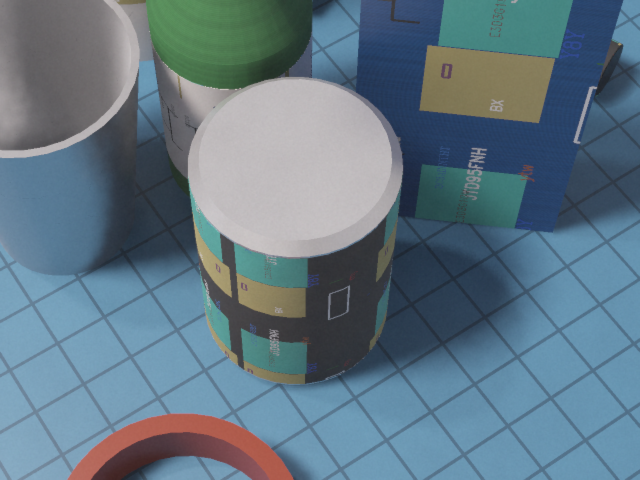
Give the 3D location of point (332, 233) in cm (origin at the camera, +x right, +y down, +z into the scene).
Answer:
(0.4, -0.2, 46.6)

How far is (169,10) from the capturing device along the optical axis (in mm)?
508

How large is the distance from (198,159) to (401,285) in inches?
5.29

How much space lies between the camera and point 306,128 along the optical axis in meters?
0.487

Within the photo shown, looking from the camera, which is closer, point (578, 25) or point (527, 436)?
point (578, 25)

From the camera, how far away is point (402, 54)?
1.649 ft

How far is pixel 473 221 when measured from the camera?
594 millimetres

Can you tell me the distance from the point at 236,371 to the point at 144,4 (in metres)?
0.165

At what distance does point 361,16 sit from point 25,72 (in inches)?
5.97

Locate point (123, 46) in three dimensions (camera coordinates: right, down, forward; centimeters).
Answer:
(-7.3, -7.2, 52.3)

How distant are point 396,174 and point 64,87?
163 mm

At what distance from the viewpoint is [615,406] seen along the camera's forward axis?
0.555 meters

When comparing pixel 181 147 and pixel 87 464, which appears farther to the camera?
pixel 181 147

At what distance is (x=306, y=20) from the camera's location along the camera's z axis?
0.519 metres

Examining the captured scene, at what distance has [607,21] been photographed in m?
0.474

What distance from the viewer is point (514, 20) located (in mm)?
479
